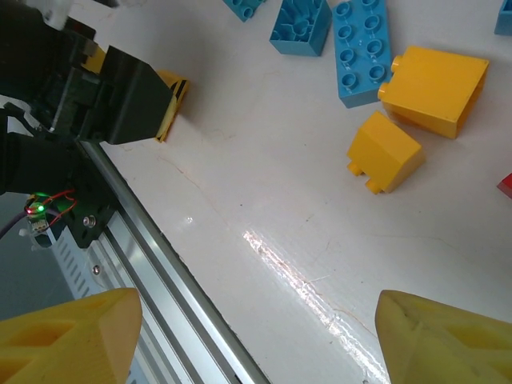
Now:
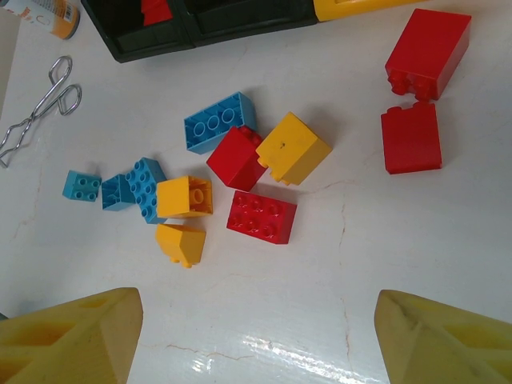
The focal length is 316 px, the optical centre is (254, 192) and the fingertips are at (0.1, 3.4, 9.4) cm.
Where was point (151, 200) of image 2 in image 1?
[370, 67]
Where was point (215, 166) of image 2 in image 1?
out of view
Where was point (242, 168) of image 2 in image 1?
out of view
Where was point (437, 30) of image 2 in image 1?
out of view
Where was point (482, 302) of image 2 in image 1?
out of view
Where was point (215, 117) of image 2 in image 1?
out of view
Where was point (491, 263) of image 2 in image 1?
out of view
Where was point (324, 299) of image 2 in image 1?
out of view
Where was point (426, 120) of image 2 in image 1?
out of view
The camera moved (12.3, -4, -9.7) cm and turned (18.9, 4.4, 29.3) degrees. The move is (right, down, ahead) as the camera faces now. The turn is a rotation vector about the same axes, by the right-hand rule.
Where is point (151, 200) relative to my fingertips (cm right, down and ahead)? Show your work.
Same point in image 1: (370, 67)
Lens distortion: small
Without the rotation = (370, 67) rotated by (-18.9, -4.4, -29.3) degrees = (292, 145)
Shift in x = 292 - 151 = 141 px
Pixels from centre = 292 - 254 = 38 px
Depth = (focal length * move right - pixels from centre * move ahead) / shift = (316 * 12.3 - 38 * (-9.7)) / 141 = (3886.8 - (-368.6)) / 141 = 4255.4 / 141 = 30.2 cm
Right of the camera = (x - centre x) * depth / focal length = (151 - 254) * 30.2 / 316 = -9.8 cm
Down from the camera = (y - centre y) * depth / focal length = (200 - 192) * 30.2 / 316 = 0.8 cm
Offset = (right, down, depth) - fingertips = (-9.8, 0.8, 30.2) - (0.1, 3.4, 9.4) = (-9.9, -2.6, 20.8) cm
Would the fingertips close on that exact spot? no
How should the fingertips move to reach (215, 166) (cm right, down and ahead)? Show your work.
Same point in image 1: out of view, so can't triangulate
Estimated depth: about 25.2 cm
Right of the camera = (x - centre x) * depth / focal length = (215 - 254) * 25.2 / 316 = -3.1 cm
Down from the camera = (y - centre y) * depth / focal length = (166 - 192) * 25.2 / 316 = -2.1 cm
Offset = (right, down, depth) - fingertips = (-3.1, -2.1, 25.2) - (0.1, 3.4, 9.4) = (-3.2, -5.5, 15.8) cm
Would the fingertips close on that exact spot? no
